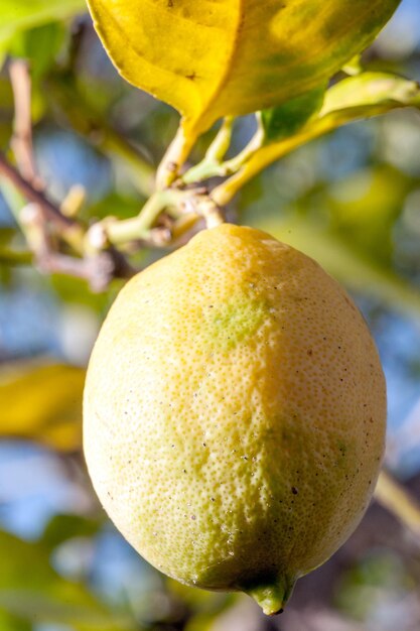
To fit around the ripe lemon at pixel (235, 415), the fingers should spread 6.2 centimeters.
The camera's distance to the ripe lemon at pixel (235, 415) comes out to 27.0 centimeters.
